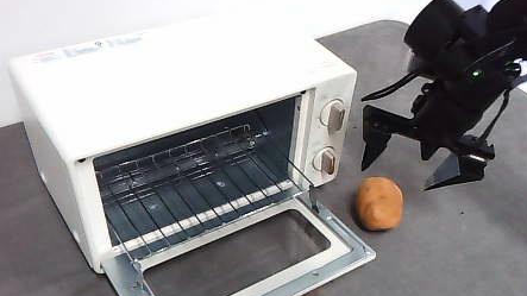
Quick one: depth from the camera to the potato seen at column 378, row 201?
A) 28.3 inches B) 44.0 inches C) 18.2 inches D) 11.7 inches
A
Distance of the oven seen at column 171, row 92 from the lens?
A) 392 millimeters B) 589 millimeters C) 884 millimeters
B
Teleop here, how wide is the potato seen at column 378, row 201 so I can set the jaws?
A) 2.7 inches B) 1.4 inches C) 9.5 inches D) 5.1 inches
A
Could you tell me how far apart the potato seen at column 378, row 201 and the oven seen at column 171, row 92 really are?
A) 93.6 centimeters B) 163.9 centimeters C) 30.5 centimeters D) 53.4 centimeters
C
